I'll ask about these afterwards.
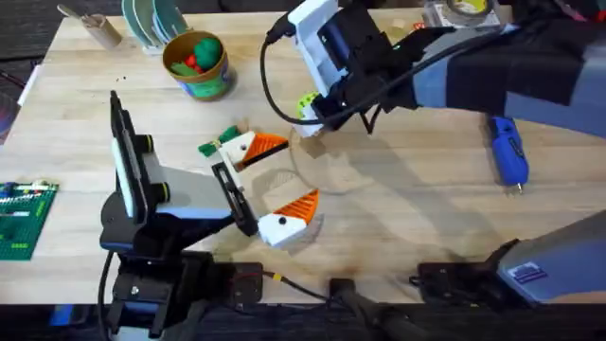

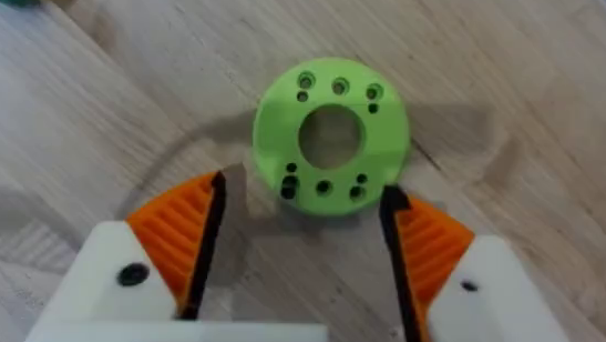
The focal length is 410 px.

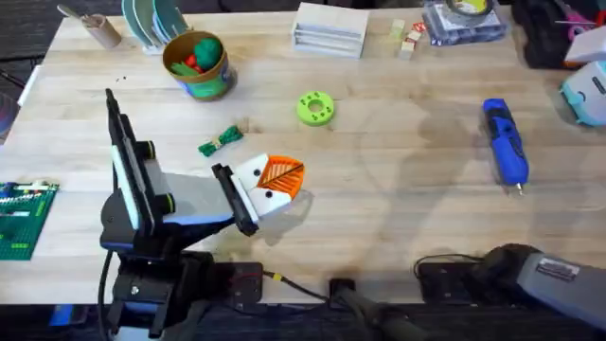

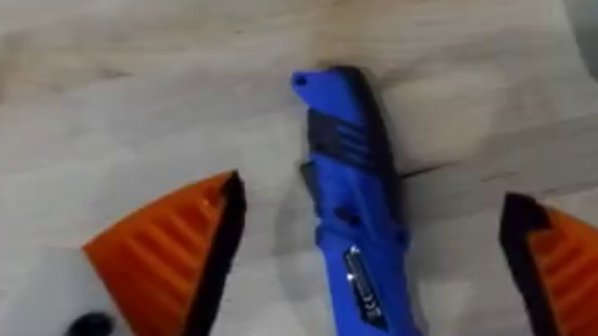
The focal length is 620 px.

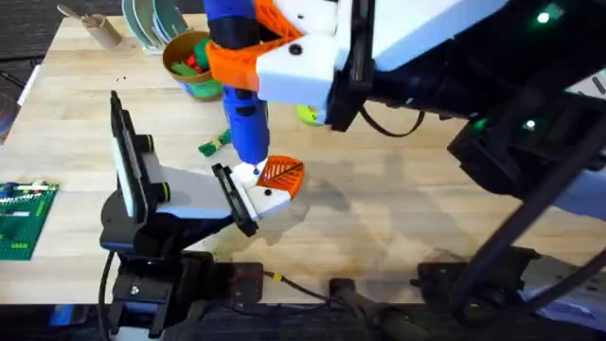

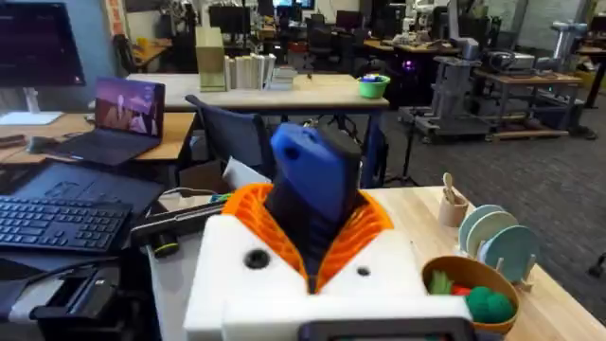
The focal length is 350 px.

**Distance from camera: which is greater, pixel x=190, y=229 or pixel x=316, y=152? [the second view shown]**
pixel x=316, y=152

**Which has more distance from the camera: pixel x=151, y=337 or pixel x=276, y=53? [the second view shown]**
pixel x=276, y=53

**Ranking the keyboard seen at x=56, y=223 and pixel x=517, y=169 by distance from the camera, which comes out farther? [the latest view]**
pixel x=517, y=169

